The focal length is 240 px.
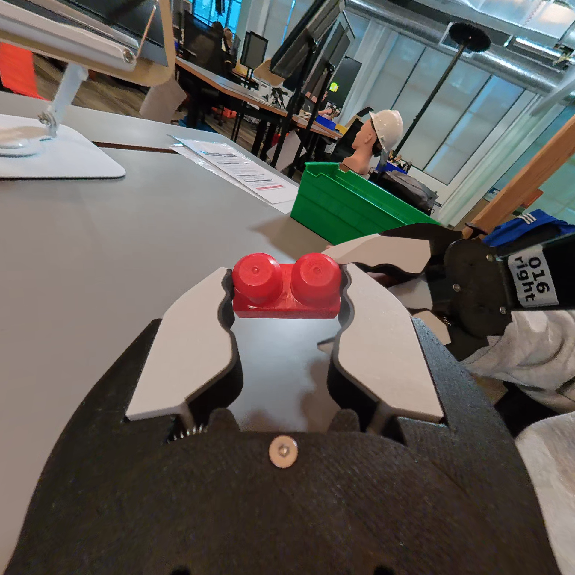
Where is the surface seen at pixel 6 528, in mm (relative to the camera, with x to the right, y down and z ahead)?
(-121, 103, 104)

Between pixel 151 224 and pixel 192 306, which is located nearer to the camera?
pixel 192 306

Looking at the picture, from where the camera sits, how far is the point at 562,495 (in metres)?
0.19

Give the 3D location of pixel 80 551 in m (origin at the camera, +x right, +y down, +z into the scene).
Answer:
(-0.033, 0.042, 0.038)

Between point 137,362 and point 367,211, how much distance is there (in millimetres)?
413

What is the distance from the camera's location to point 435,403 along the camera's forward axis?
0.205 ft

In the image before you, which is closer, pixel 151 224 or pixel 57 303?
pixel 57 303

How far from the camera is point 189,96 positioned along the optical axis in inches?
82.43

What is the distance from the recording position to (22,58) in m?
1.83

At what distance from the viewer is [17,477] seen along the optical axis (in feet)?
0.38

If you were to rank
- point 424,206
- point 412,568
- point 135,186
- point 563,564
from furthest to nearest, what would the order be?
1. point 424,206
2. point 135,186
3. point 563,564
4. point 412,568

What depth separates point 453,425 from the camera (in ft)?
0.19

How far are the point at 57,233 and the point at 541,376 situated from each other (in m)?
0.52

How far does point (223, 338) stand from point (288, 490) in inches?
1.87

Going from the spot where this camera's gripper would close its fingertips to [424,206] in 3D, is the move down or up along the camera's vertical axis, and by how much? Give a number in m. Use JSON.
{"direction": "up", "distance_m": 0.484}

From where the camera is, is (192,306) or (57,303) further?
(57,303)

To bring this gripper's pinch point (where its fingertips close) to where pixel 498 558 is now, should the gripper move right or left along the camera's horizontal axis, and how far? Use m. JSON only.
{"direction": "right", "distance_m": 0.034}

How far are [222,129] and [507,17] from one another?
4286 mm

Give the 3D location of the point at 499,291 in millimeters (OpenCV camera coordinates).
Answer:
(158, 3, 180)

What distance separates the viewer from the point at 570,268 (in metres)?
0.14

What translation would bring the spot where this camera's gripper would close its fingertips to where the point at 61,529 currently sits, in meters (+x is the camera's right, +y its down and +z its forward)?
(-0.039, 0.053, -0.101)

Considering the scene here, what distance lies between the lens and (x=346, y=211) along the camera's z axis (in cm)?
42.9

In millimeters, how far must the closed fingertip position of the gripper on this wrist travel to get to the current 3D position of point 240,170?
520

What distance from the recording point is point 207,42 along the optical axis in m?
2.72

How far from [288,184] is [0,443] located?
0.65 meters

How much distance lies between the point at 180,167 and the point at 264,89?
3.52 metres

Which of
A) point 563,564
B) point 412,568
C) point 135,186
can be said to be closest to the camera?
point 412,568
